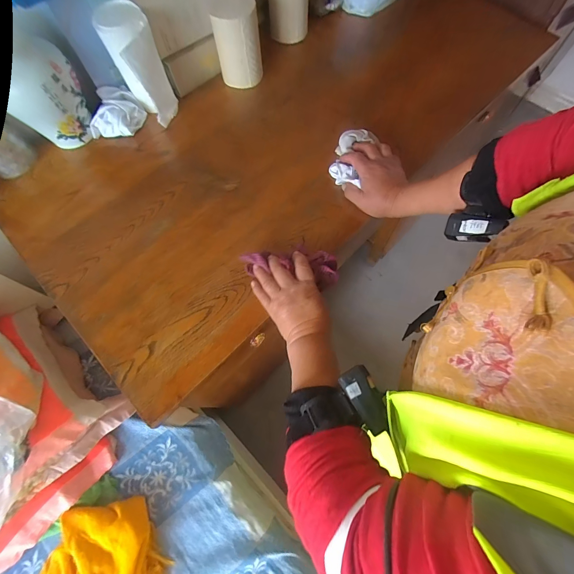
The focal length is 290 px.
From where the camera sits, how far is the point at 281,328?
1.413 ft

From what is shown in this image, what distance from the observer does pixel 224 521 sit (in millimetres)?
613

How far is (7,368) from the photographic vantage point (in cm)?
53.0

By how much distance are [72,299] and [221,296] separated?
240mm

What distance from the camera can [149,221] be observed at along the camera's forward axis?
52.4cm

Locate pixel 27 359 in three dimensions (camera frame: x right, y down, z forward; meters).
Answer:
(-0.519, 0.145, 0.591)

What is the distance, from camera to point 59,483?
59.1 cm

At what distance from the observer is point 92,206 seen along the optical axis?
1.749 feet

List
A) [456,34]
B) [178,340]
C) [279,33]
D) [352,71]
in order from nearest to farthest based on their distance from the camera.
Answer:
[178,340] → [279,33] → [352,71] → [456,34]

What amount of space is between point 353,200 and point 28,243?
22.13 inches

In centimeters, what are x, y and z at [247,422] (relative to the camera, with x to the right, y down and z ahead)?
(-14.7, 50.4, 109.8)

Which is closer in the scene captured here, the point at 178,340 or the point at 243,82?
the point at 178,340

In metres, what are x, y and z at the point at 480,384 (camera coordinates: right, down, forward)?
(0.121, 0.061, 0.185)

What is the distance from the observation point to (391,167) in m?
0.498

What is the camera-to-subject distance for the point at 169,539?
1.964 feet

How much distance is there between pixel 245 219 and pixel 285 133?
20.4cm

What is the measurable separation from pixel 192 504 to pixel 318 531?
51.9 centimetres

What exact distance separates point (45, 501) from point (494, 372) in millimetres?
806

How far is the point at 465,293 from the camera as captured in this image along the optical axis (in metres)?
0.213

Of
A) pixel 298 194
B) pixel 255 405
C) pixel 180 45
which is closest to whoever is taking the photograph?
pixel 298 194

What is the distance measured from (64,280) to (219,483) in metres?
0.515

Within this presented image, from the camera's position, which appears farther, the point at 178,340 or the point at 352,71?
the point at 352,71
